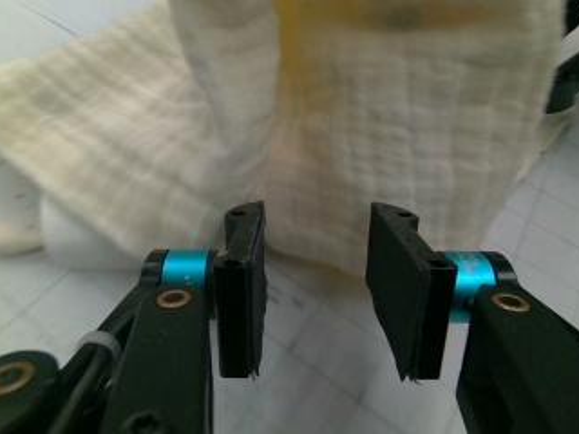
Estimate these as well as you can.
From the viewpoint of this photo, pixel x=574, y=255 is 15.5 cm away.
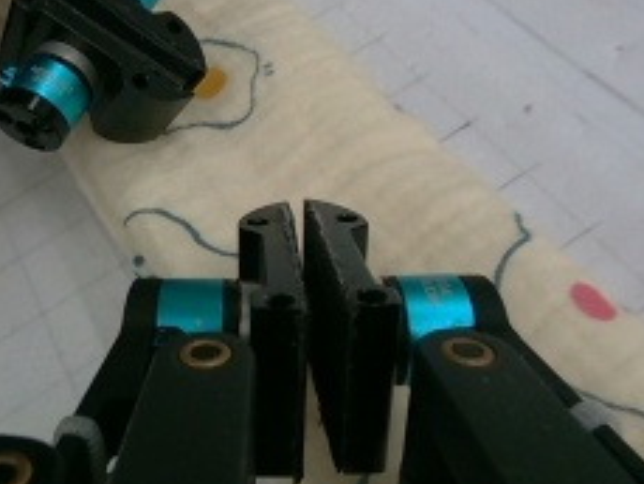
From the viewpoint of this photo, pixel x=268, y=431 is 7.7 cm away.
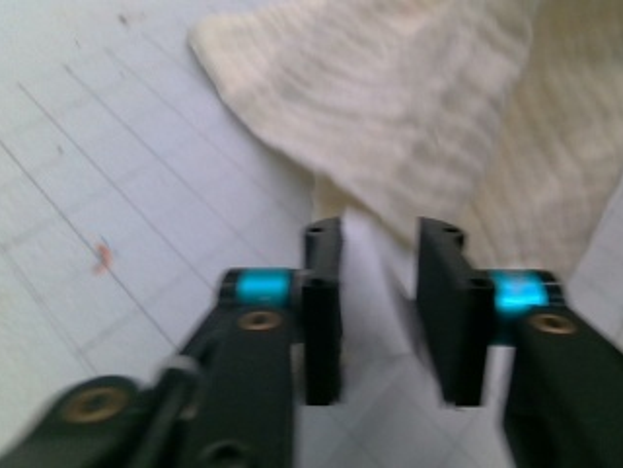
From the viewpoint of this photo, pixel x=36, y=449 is 5.0 cm away.
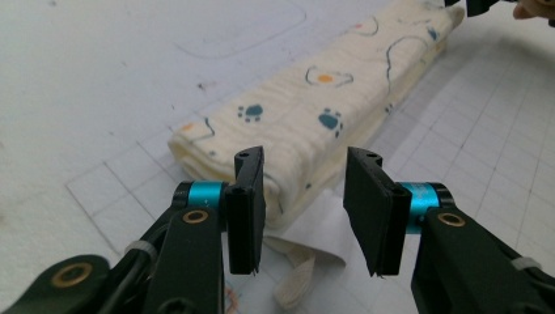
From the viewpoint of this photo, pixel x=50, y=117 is 16.0 cm away.
